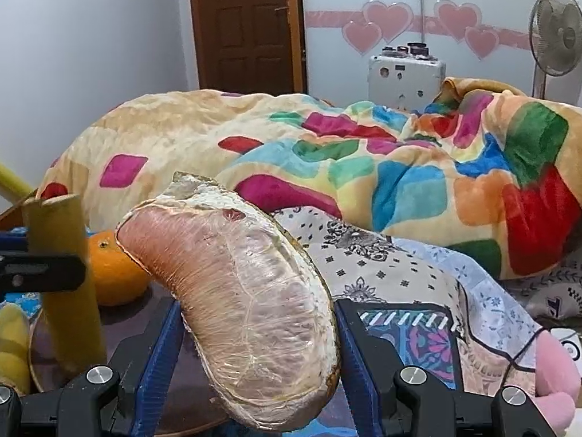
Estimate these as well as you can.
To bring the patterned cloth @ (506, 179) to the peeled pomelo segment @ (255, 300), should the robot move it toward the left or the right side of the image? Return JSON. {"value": "left"}
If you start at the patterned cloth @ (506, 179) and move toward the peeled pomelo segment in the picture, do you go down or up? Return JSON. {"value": "down"}
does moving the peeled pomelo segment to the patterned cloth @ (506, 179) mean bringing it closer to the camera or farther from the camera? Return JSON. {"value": "farther"}
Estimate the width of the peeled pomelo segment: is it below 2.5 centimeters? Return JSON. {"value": false}
